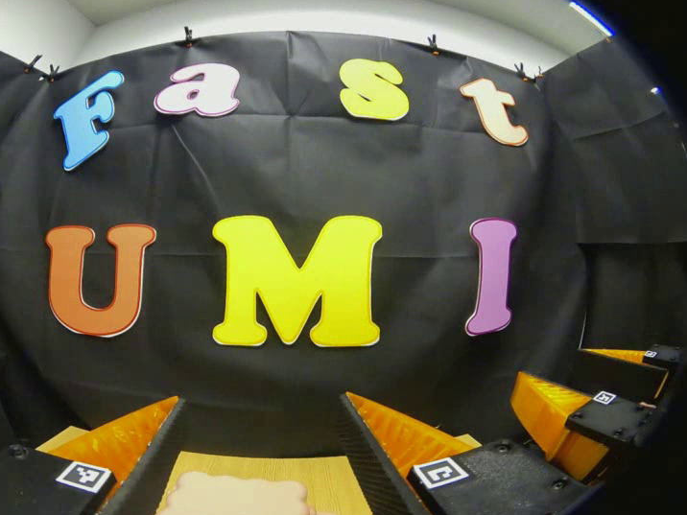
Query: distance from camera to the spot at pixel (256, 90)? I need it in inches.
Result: 24.2
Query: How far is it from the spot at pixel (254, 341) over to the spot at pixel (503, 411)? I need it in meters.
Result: 0.713
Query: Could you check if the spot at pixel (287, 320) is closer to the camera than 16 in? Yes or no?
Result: no
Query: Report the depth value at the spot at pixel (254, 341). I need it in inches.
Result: 21.7
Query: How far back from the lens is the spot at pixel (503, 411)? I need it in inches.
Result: 26.1
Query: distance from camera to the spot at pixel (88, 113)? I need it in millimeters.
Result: 519
